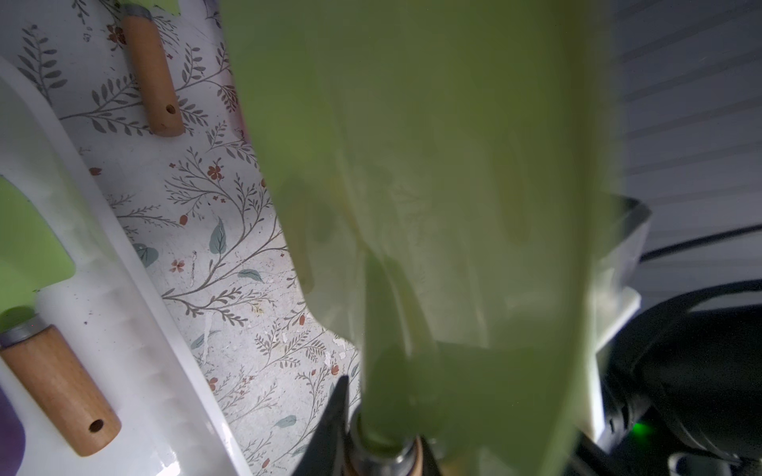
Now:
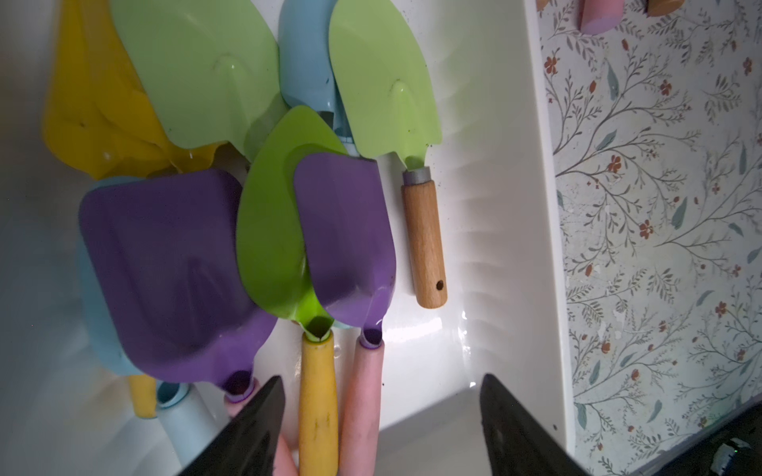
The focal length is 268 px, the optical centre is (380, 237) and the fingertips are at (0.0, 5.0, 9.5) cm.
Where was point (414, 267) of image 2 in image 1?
[54, 422]
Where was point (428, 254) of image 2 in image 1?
[61, 405]
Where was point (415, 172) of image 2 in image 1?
[9, 332]
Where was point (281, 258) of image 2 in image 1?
out of view
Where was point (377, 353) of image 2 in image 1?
out of view
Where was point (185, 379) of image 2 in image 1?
out of view
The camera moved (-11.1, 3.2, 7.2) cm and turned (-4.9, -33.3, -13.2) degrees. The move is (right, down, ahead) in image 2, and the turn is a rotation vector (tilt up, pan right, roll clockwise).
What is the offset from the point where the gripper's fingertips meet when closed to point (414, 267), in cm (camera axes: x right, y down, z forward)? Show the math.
Same point in image 1: (54, 422)
Lens distortion: small
Corrected for the turn = (54, 422) rotated by (4.9, 33.3, 13.2) degrees = (284, 299)
Disparity in x = 284 - 414 = -130 px
Pixels from centre = 284 - 380 = -96 px
Depth = (focal length × move right - pixels from centre × move ahead) / disparity = (268 × (-11.1) - (-96) × 7.2) / (-130) = (-2974.8 - (-691.2)) / (-130) = -2283.6 / (-130) = 17.6 cm
Right of the camera = (x - centre x) × depth / focal length = (414 - 380) × 17.6 / 268 = 2.2 cm
Down from the camera = (y - centre y) × depth / focal length = (267 - 237) × 17.6 / 268 = 2.0 cm
Offset = (right, down, depth) - fingertips = (2.2, 2.0, 17.6) - (0.0, 5.0, 9.5) = (2.2, -3.0, 8.1) cm
Between the fingers? no
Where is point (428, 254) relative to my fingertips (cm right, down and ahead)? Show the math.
Same point in image 1: (61, 405)
Lens distortion: small
Corrected for the turn = (61, 405) rotated by (4.9, 33.3, 13.2) degrees = (289, 290)
Disparity in x = 289 - 428 = -139 px
Pixels from centre = 289 - 380 = -91 px
Depth = (focal length × move right - pixels from centre × move ahead) / disparity = (268 × (-11.1) - (-91) × 7.2) / (-139) = (-2974.8 - (-655.2)) / (-139) = -2319.6 / (-139) = 16.7 cm
Right of the camera = (x - centre x) × depth / focal length = (428 - 380) × 16.7 / 268 = 3.0 cm
Down from the camera = (y - centre y) × depth / focal length = (254 - 237) × 16.7 / 268 = 1.1 cm
Offset = (right, down, depth) - fingertips = (3.0, 1.1, 16.7) - (0.0, 5.0, 9.5) = (3.0, -3.9, 7.2) cm
Between the fingers? no
